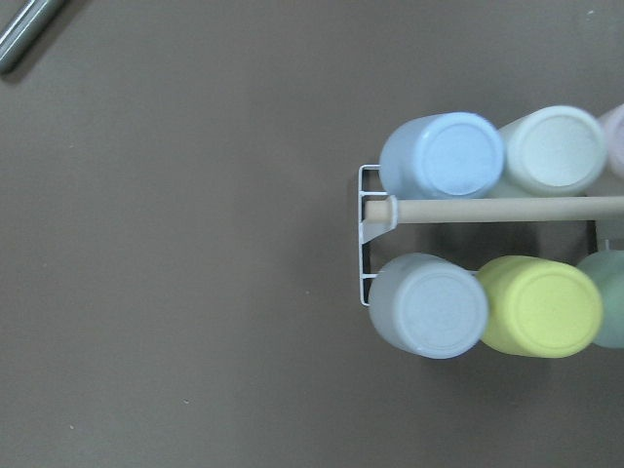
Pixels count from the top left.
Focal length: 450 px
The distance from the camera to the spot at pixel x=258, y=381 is 42 cm.
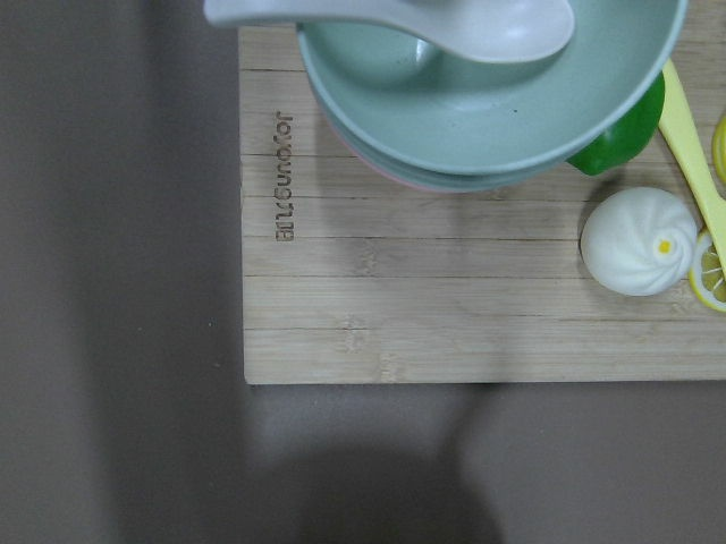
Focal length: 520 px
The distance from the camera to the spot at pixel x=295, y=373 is 31 cm.
